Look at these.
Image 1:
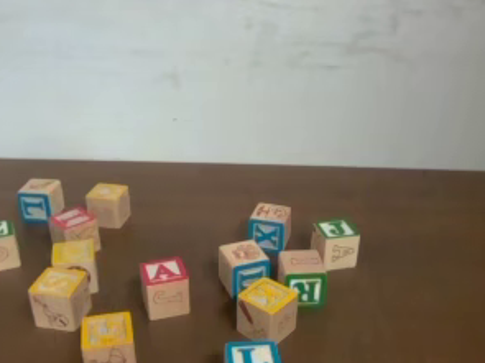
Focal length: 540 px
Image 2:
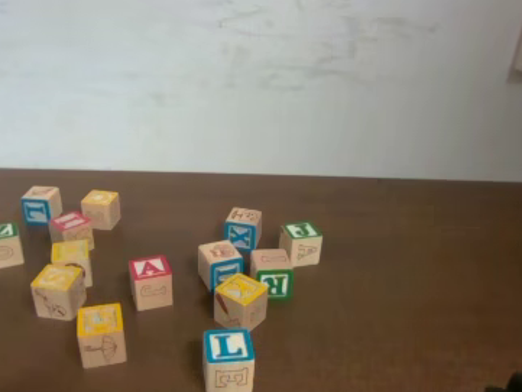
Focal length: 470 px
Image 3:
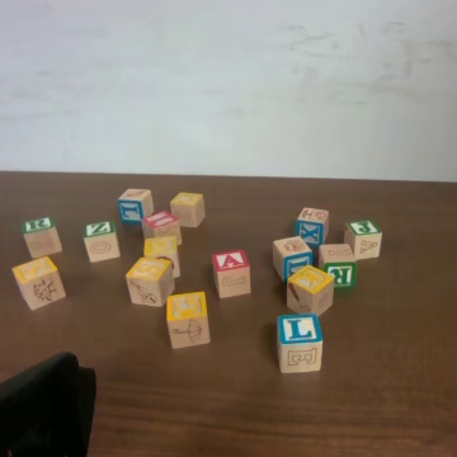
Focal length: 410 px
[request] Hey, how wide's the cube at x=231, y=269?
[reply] roughly 3.1 centimeters
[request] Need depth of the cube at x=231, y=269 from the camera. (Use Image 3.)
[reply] roughly 37.0 centimeters
